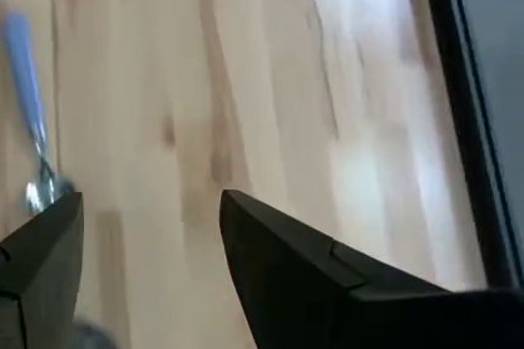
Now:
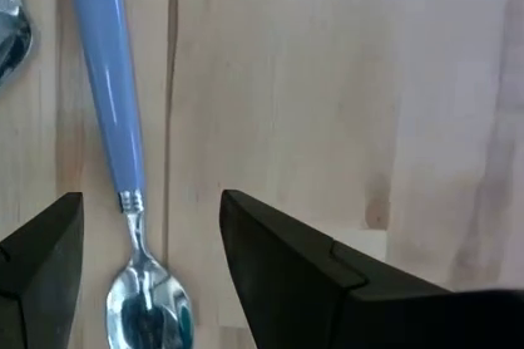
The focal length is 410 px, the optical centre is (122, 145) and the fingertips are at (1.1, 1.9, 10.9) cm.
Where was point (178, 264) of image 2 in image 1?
[67, 174]
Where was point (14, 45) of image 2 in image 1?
out of view
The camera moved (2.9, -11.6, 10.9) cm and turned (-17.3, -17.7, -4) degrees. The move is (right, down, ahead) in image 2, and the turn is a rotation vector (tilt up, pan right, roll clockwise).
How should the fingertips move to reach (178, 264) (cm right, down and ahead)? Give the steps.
Same point in image 1: (67, 174)
Lens distortion: small
Without the rotation = (67, 174) rotated by (17.3, 17.7, 4) degrees = (198, 48)
Parallax in y = 48 - 264 = -216 px
Pixels from centre = 48 - 145 = -97 px
Depth = (focal length * move down - pixels from centre * move ahead) / parallax = (410 * (-11.6) - (-97) * 10.9) / (-216) = (-4756 - (-1057.3)) / (-216) = -3698.7 / (-216) = 17.1 cm
Right of the camera = (x - centre x) * depth / focal length = (178 - 122) * 17.1 / 410 = 2.3 cm
Down from the camera = (y - centre y) * depth / focal length = (264 - 145) * 17.1 / 410 = 5.0 cm
From the fingertips = (right, down, depth) - fingertips = (2.3, 5.0, 17.1) - (1.1, 1.9, 10.9) = (1.2, 3.1, 6.2) cm
Between the fingers? no
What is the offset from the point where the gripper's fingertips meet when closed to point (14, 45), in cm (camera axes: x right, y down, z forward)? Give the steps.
Same point in image 1: out of view, so can't triangulate
Estimated depth ~ 15.4 cm
Right of the camera = (x - centre x) * depth / focal length = (14 - 122) * 15.4 / 410 = -4.1 cm
Down from the camera = (y - centre y) * depth / focal length = (45 - 145) * 15.4 / 410 = -3.8 cm
From the fingertips = (right, down, depth) - fingertips = (-4.1, -3.8, 15.4) - (1.1, 1.9, 10.9) = (-5.2, -5.7, 4.5) cm
Between the fingers? no
